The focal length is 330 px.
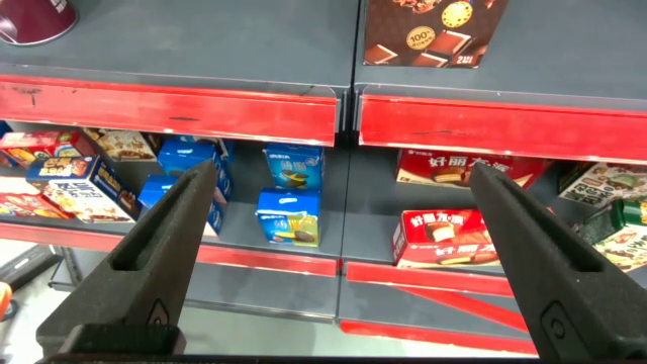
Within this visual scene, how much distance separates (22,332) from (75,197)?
0.821 m

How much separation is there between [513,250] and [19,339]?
56.58 inches

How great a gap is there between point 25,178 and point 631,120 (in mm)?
781

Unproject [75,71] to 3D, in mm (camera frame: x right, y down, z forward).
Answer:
(-212, -91, 277)

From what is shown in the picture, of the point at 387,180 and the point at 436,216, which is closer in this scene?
the point at 436,216

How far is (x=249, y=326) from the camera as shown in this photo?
0.996 m

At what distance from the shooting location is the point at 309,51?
0.919 ft

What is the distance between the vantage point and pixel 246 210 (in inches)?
24.70

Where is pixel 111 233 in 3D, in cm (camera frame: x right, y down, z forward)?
(-41.1, 10.7, 63.0)

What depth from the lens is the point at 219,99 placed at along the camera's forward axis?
27.5 centimetres

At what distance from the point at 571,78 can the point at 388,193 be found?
0.429 metres

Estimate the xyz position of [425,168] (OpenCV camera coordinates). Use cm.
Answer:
(20.0, -1.9, 64.6)

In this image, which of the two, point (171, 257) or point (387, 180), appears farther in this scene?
point (387, 180)

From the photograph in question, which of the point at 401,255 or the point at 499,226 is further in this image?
the point at 401,255

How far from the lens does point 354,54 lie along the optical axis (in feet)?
0.924

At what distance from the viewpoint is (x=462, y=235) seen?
0.519 metres

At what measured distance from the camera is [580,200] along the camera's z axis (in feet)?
2.055

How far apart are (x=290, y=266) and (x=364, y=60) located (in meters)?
0.448

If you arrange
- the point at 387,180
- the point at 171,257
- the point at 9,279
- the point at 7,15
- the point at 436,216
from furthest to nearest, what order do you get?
the point at 9,279, the point at 387,180, the point at 436,216, the point at 7,15, the point at 171,257

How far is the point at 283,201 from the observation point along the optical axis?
53.1 cm

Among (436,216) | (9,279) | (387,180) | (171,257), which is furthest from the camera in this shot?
(9,279)

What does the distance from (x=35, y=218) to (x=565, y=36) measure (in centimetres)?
88.9

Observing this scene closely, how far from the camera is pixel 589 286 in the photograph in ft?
0.238
